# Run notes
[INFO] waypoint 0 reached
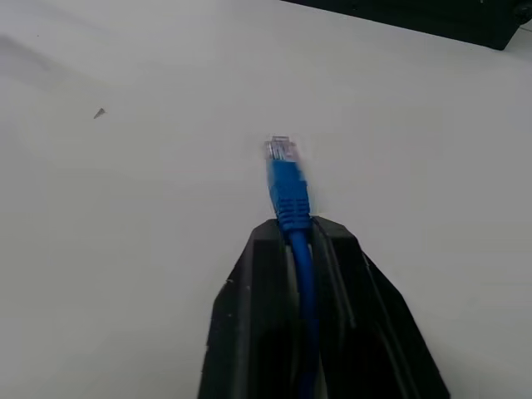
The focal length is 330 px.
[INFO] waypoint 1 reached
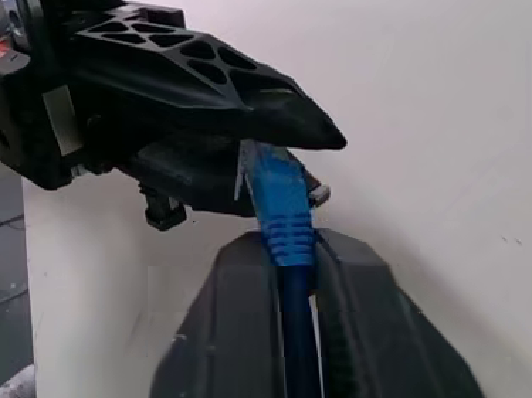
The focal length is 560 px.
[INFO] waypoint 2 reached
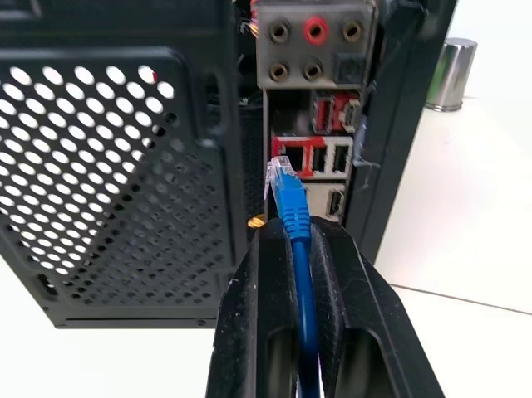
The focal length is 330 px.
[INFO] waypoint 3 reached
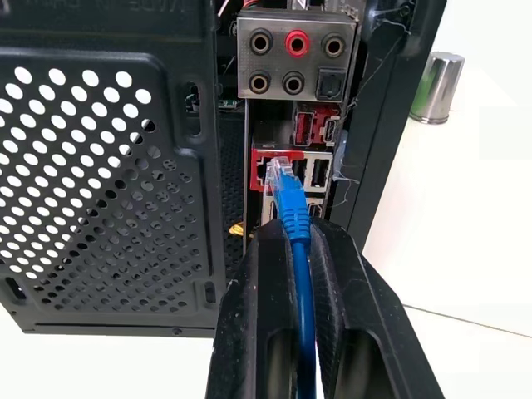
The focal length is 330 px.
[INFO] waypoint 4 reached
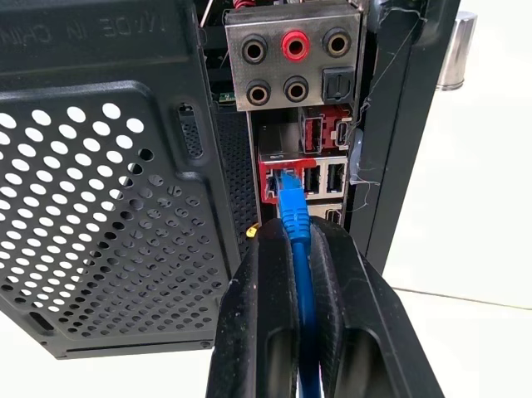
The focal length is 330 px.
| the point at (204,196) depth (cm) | 12 |
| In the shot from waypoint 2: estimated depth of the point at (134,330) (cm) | 21 |
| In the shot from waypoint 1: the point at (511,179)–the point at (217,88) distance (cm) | 12 |
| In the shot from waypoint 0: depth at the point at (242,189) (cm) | 12 |
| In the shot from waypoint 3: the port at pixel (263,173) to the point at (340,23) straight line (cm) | 6 |
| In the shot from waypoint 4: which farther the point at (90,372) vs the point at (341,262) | point at (90,372) |
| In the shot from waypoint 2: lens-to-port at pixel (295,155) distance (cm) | 14 |
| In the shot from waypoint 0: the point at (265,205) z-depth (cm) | 11 |
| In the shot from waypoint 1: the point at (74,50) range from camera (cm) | 14 |
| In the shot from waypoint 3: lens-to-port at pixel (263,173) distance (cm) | 14 |
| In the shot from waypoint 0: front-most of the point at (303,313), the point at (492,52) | point at (303,313) |
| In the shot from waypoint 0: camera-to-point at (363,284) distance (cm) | 7 |
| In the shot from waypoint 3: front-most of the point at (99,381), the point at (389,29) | point at (389,29) |
